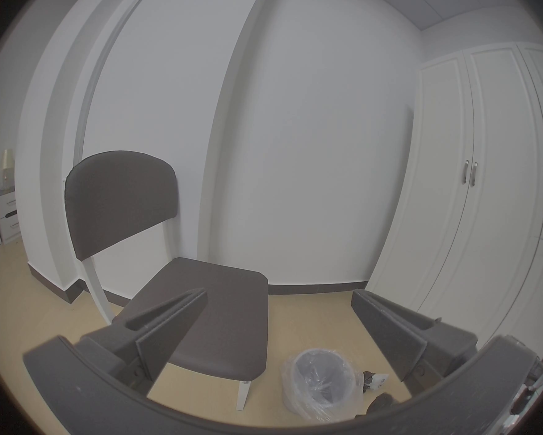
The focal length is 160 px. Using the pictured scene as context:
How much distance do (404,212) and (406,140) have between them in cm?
66.4

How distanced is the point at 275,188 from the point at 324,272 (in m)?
0.718

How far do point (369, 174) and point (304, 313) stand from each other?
1.030 metres

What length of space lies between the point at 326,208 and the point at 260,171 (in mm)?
467

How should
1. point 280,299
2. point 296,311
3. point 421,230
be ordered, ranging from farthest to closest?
point 280,299
point 296,311
point 421,230

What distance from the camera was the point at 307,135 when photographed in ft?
2.676

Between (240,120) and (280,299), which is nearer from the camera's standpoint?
(240,120)

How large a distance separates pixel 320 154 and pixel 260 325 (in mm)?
867

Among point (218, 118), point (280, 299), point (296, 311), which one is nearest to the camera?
point (218, 118)

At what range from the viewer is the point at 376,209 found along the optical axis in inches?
41.10

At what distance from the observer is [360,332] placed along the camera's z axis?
804mm

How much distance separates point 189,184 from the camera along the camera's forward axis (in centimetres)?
53.2

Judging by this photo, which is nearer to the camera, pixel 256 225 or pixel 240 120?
pixel 240 120

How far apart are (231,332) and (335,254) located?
942 millimetres

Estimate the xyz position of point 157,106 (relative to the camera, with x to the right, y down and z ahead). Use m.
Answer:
(-0.413, -0.392, 0.427)

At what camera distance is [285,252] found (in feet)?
3.295

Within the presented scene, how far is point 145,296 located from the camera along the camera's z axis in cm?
34.6

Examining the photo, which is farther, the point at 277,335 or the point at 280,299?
the point at 280,299

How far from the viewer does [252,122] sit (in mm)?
752

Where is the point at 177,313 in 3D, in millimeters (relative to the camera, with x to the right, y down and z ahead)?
(-47, 47, 65)

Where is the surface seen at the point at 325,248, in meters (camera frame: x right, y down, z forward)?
(0.371, 0.211, 1.052)

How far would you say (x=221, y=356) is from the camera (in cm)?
26.0

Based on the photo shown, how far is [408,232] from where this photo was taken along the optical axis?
0.716 metres
